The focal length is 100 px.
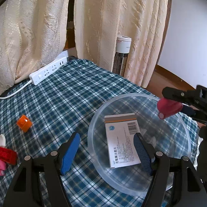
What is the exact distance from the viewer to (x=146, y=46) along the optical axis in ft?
2.920

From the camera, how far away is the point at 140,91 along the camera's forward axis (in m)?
0.294

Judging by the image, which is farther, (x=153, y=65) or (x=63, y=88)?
(x=153, y=65)

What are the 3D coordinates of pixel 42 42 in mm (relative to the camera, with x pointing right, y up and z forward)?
(-206, 210, 235)

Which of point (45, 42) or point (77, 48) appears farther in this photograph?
point (77, 48)

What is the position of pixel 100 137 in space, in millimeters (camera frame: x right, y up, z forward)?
(-5, -60, 168)

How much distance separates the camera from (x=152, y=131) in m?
0.202

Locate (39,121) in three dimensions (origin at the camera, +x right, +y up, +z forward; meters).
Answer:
(-0.159, -0.042, 0.204)

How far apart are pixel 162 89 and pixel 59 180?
1.972 m

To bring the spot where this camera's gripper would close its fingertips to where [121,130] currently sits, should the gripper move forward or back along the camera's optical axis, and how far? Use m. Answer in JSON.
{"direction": "forward", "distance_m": 0.041}

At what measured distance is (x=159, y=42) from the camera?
3.047 ft

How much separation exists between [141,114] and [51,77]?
0.339m

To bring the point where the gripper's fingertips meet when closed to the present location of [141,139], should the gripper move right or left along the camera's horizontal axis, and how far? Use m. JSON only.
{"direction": "right", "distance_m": 0.038}

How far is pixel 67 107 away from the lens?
23.7 cm

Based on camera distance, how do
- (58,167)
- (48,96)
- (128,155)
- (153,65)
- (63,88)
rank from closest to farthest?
(58,167)
(128,155)
(48,96)
(63,88)
(153,65)

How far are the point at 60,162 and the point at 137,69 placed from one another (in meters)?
1.218

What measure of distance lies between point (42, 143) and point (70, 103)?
4.87 inches

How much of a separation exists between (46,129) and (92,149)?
0.124m

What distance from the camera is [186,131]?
0.165m

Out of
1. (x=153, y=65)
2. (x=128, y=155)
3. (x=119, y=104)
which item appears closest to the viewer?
(x=128, y=155)

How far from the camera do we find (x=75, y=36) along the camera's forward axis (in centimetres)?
38.3

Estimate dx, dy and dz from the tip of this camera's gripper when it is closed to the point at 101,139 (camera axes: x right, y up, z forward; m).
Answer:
(-0.007, -0.024, 0.037)

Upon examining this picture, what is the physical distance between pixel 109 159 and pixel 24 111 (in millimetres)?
268

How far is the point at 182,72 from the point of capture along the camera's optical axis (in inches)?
65.21

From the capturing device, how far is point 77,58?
479 mm

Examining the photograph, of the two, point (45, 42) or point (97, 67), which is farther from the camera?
point (97, 67)

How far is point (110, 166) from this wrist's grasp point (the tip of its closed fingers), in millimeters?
57
